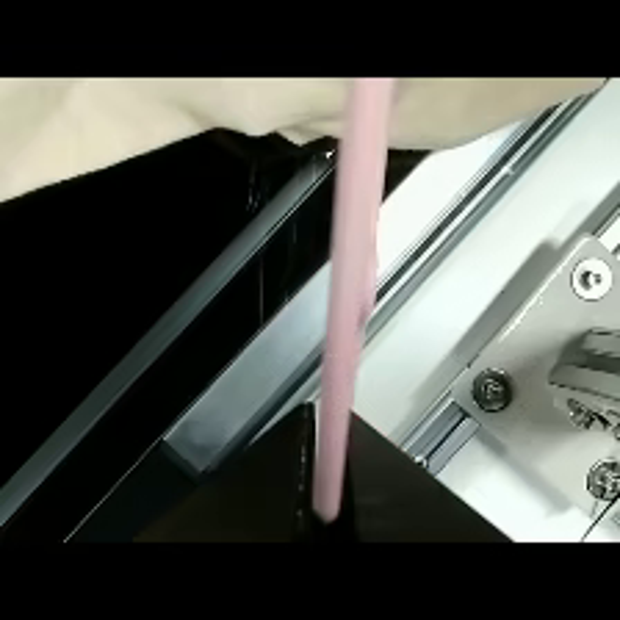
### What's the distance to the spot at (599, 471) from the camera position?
Around 29.2 cm.

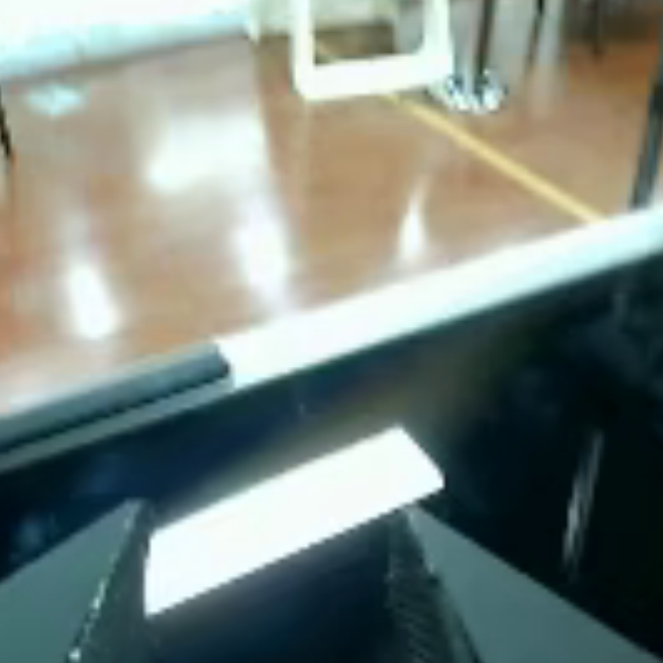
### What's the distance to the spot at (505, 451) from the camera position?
Around 127.3 cm.

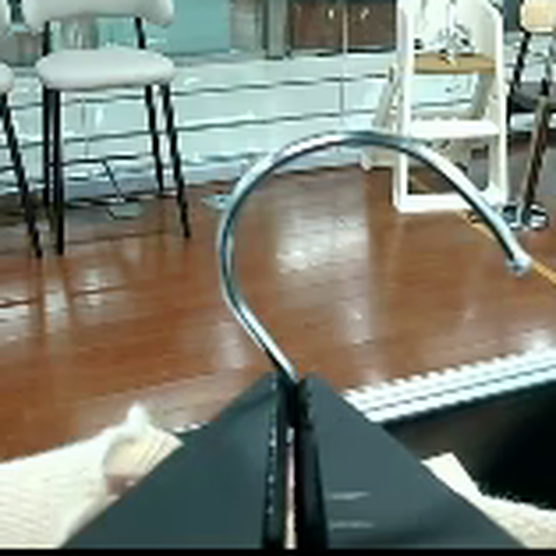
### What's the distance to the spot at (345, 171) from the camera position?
Around 348.3 cm.

